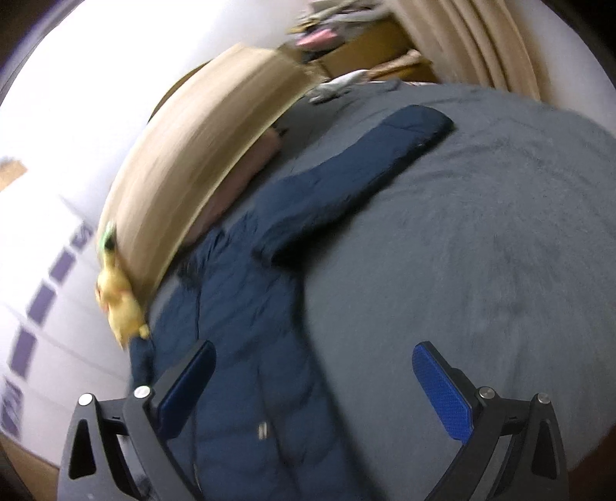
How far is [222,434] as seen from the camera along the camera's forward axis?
251 millimetres

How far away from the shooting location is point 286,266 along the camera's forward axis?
36.8 centimetres

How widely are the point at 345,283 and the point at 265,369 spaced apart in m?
0.153

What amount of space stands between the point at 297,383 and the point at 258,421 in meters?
0.075

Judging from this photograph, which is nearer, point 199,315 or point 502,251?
point 502,251

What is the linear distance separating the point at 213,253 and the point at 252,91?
462 millimetres

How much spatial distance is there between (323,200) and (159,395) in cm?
35.4

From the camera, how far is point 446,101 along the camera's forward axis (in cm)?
36.9

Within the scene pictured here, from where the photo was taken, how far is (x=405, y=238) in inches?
10.87

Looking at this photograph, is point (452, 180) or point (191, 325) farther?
point (191, 325)

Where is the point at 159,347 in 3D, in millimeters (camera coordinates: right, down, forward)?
(-384, 205, 488)

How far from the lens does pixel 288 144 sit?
2.582ft

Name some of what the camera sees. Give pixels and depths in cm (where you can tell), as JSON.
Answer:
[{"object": "grey cover", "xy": [481, 251], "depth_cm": 20.3}, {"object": "jacket", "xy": [246, 308], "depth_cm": 35.6}, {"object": "wooden shelf", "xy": [347, 58]}]

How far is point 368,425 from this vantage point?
0.608ft

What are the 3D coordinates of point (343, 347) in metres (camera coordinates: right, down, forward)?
(0.038, 0.090, 0.254)

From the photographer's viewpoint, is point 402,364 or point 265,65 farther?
point 265,65

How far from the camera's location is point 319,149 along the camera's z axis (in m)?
0.591

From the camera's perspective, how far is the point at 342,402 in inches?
8.50
